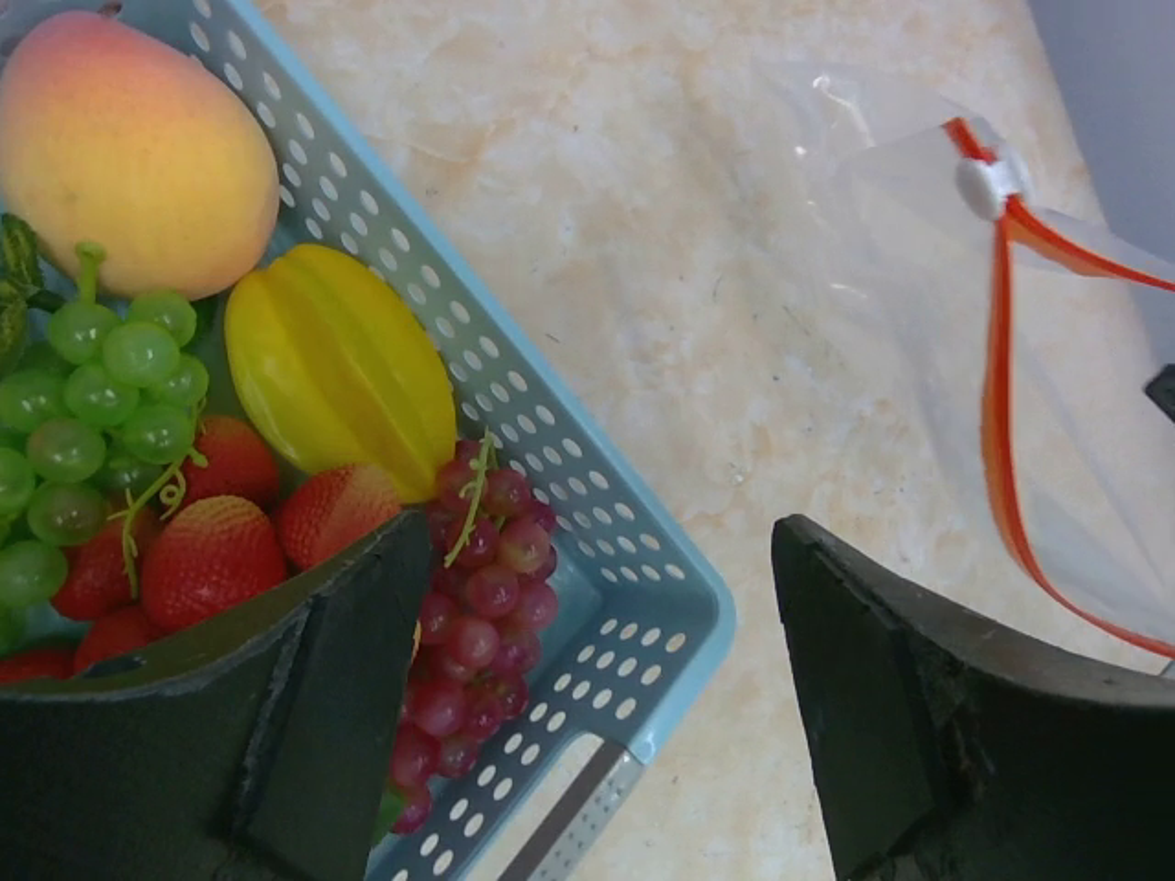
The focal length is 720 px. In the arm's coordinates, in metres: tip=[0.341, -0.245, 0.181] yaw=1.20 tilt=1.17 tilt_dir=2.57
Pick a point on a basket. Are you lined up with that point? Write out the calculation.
Basket: pixel (643, 632)
Where the gripper would land if lowered straight down: (457, 572)
Offset right in the picture ≈ 0.073 m
Offset up in the picture ≈ -0.021 m
Picture right, in the arm's axes = (cos(yaw), sin(yaw)) = (cos(1.20), sin(1.20)) = (0.362, 0.932)
Picture up, in the arm's axes = (-sin(yaw), cos(yaw)) = (-0.932, 0.362)
Move = offset right × picture right + offset up × picture up = 0.073 × (0.362, 0.932) + (-0.021) × (-0.932, 0.362) = (0.046, 0.060) m
Target = tip + move = (0.341, -0.245) + (0.046, 0.060) = (0.387, -0.185) m
Distance to move = √(0.046² + 0.060²) = 0.076 m
Lined up (within 0.02 m)? 0.076 ≥ 0.02, so no
